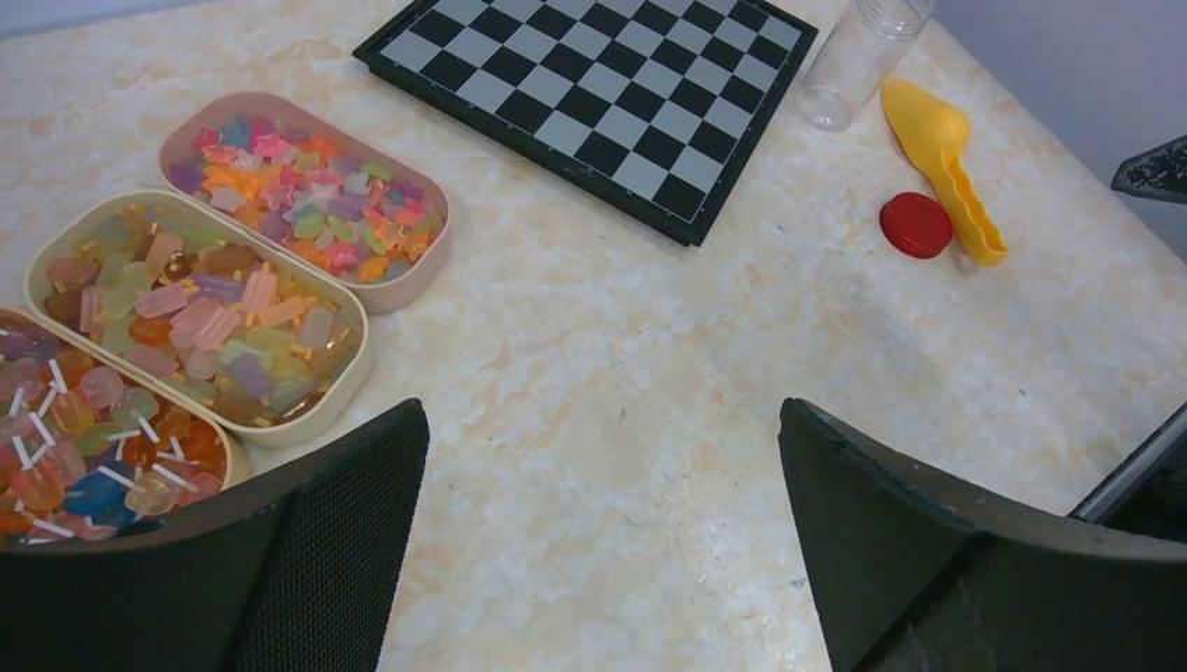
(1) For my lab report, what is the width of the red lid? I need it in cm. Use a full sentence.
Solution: The span of the red lid from edge to edge is 6.1 cm.
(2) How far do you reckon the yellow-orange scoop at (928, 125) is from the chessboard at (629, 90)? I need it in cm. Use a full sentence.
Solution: Measured point to point, the yellow-orange scoop at (928, 125) and the chessboard at (629, 90) are 28.6 cm apart.
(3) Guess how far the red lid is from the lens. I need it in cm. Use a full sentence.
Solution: The z-distance from the camera to the red lid is 53.0 cm.
